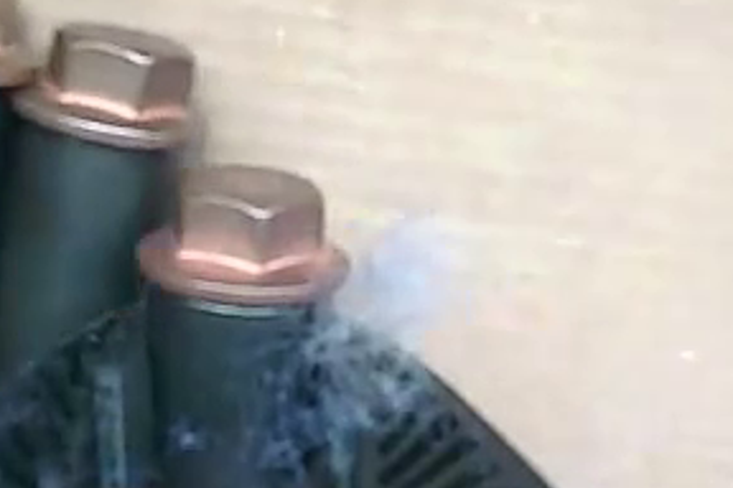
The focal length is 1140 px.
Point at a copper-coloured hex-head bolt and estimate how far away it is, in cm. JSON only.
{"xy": [113, 87], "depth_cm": 11.7}
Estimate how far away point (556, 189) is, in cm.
14.1
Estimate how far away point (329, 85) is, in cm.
13.8
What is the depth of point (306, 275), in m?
0.106
